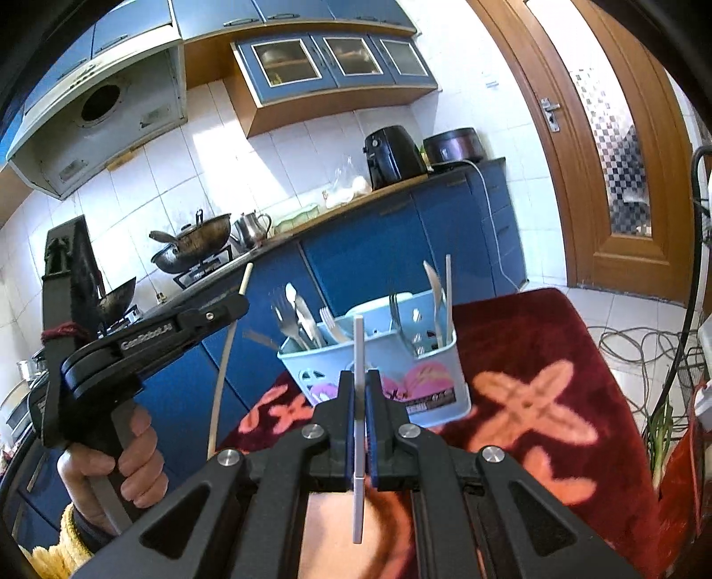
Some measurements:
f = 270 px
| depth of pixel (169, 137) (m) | 0.84 |
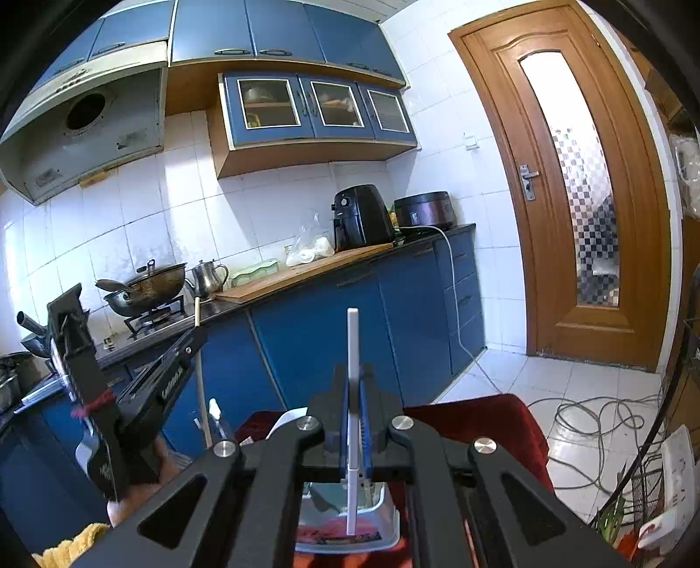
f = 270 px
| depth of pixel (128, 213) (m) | 0.81 |
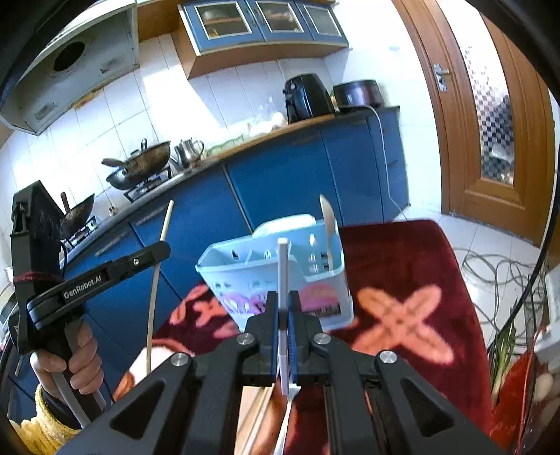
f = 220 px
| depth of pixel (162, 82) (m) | 0.81 |
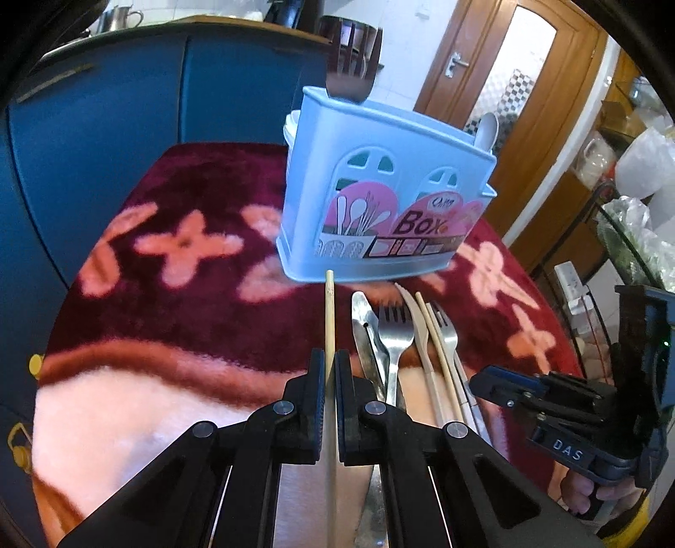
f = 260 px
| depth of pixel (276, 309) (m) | 0.18 |
